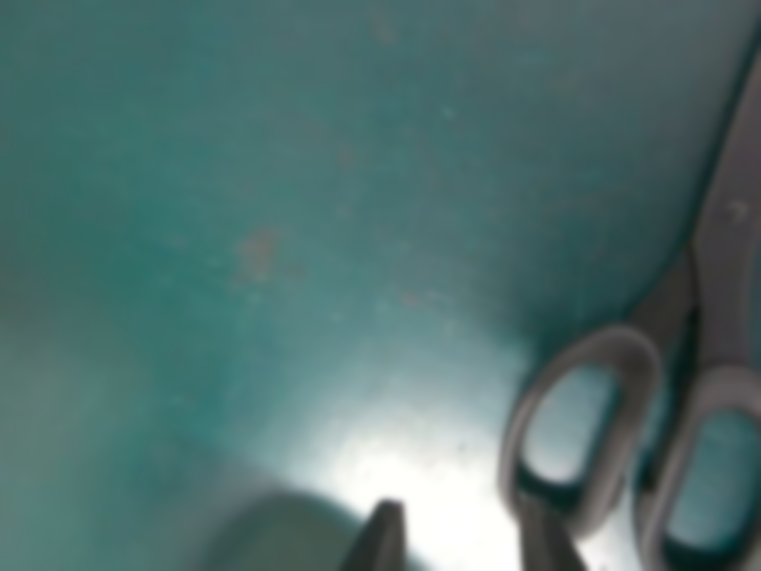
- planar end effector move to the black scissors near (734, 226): Right by 3 in, up by 2 in
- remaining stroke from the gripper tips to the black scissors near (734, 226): 2 in
